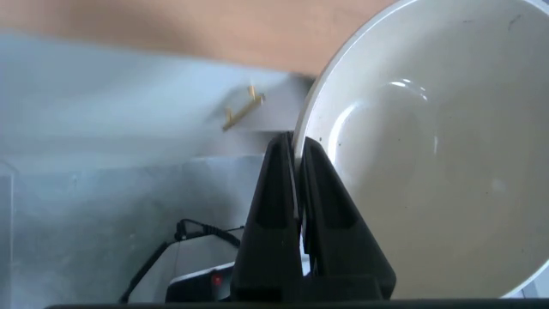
What distance is pixel 143,242 from the camera at, in inches? -> 33.6 inches.
Which object lies further away from the lens, pixel 93,71 or pixel 527,228? -> Pixel 93,71.
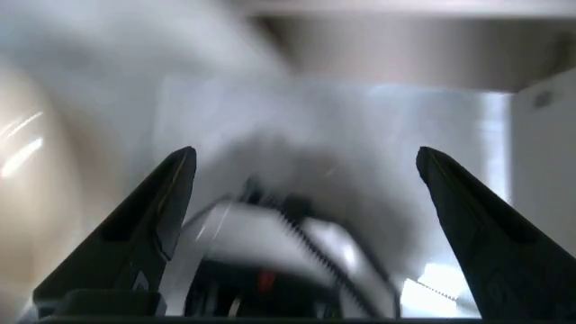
What distance is pixel 257,171 from the camera at, in inches? -> 30.3 inches.
Which object lies further away from the lens, pixel 434,283 or pixel 341,302? -> Pixel 434,283.
